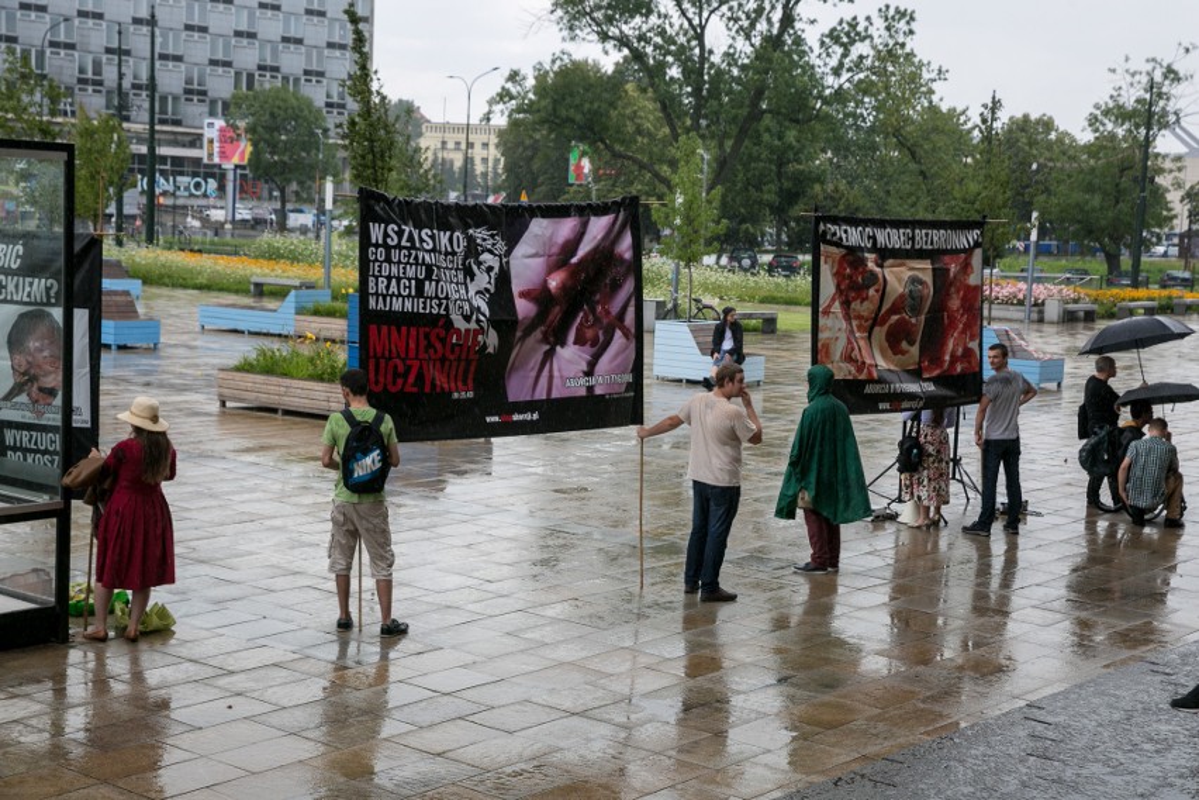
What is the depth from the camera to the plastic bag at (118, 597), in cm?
978.1
